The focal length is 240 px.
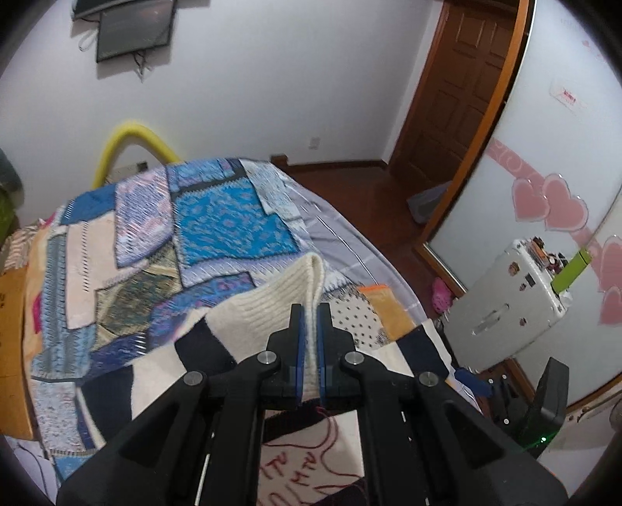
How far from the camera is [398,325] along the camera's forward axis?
475 millimetres

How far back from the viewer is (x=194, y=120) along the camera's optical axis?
111.0 centimetres

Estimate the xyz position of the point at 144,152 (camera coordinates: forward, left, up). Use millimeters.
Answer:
(1046, 973, 571)

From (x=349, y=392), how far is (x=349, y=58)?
6.104 ft

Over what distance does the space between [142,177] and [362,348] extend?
714 mm

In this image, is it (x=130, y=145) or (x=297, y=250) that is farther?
(x=130, y=145)

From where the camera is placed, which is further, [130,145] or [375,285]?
[130,145]

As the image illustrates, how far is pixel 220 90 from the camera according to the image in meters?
1.061

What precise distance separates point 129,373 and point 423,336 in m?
0.536

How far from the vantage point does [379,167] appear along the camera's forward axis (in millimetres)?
2227

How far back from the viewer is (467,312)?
0.874 m

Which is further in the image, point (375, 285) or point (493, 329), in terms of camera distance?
point (493, 329)

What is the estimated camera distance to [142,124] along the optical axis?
3.048 feet

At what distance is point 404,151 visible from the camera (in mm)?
1972

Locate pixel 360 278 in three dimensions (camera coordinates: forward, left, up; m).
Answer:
(0.573, -0.118, -0.066)

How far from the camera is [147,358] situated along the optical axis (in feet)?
0.801

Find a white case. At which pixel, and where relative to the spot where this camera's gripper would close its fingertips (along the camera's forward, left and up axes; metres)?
(509, 308), offset (0.524, -0.751, -0.180)

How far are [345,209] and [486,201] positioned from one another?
36.40 inches
